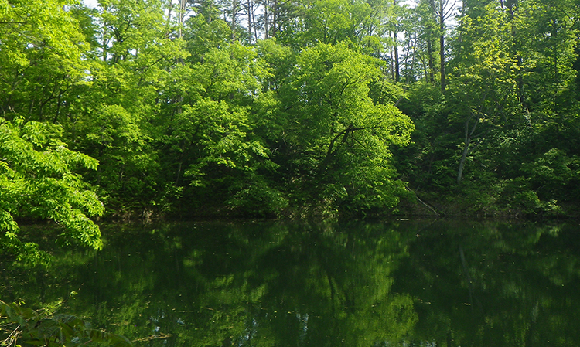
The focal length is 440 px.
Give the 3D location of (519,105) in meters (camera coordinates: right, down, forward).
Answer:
(14.92, -4.43, 28.39)

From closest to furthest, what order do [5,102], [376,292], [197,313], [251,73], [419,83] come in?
[197,313] < [376,292] < [5,102] < [251,73] < [419,83]

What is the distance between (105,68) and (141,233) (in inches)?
324

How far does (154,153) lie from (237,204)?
521cm

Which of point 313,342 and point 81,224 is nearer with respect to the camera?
point 313,342

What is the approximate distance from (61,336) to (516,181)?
28.6 m

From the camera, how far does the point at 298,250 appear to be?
540 inches

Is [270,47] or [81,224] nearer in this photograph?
[81,224]

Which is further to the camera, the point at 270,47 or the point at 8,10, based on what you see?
the point at 270,47

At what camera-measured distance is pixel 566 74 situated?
27781 millimetres

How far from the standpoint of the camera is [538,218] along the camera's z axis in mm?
25172

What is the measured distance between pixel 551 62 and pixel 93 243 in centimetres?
3027

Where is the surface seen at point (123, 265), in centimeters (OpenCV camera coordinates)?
(-425, 235, 1112)

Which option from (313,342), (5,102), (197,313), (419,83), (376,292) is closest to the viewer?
(313,342)

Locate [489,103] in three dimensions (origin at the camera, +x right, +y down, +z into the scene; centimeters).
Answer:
(1306, -462, 2862)

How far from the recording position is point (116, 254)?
1262 cm

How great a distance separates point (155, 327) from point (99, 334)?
15.4 ft

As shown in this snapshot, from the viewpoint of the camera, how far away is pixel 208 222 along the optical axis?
2219cm

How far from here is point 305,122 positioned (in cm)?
2781

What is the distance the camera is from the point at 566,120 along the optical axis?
2638 cm

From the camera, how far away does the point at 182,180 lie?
25516 mm

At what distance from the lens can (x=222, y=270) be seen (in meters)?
10.8

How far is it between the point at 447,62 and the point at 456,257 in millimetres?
26036
